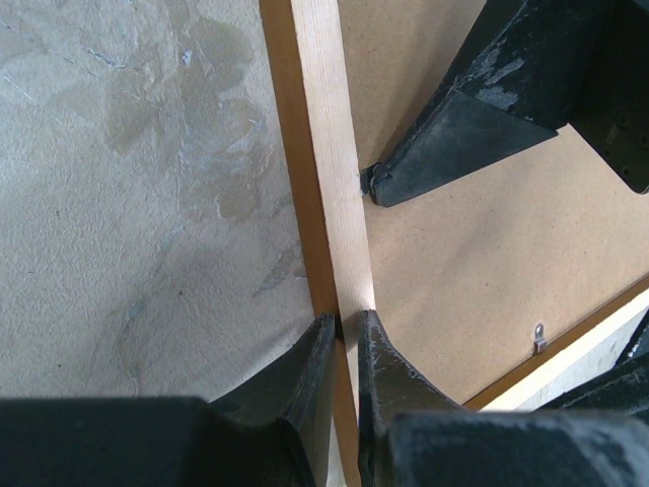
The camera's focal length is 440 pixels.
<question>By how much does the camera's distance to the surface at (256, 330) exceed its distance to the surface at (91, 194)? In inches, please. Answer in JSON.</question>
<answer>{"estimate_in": 1.2}</answer>
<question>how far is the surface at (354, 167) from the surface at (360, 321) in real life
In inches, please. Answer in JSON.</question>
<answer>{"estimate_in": 1.9}</answer>
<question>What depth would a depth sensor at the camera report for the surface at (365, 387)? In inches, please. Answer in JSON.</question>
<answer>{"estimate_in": 3.3}</answer>
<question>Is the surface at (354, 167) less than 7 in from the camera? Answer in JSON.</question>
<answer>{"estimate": true}</answer>
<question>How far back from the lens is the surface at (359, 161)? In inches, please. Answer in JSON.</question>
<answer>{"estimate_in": 5.8}</answer>
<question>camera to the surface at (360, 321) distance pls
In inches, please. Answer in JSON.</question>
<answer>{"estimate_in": 5.5}</answer>
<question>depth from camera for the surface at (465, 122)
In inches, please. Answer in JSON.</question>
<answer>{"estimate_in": 5.2}</answer>
